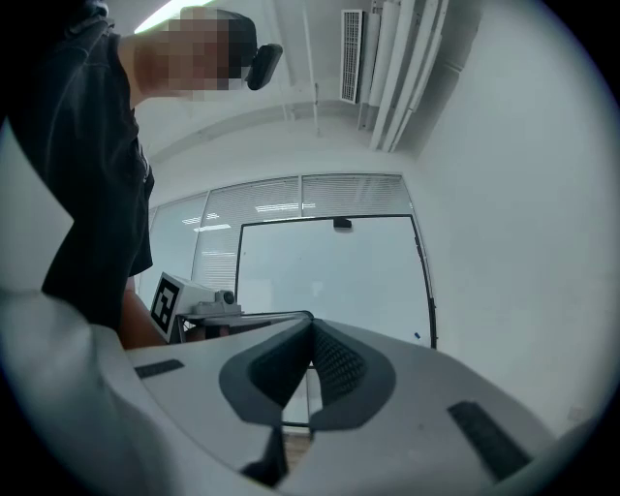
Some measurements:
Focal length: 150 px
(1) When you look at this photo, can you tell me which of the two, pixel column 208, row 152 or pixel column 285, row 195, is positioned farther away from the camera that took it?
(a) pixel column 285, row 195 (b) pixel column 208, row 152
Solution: b
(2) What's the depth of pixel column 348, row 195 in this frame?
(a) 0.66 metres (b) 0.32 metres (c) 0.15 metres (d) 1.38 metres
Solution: d
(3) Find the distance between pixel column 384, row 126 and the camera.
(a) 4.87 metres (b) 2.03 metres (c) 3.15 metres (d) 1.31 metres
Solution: d
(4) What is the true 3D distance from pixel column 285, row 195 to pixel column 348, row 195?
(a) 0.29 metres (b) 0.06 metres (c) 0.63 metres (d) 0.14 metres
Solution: c
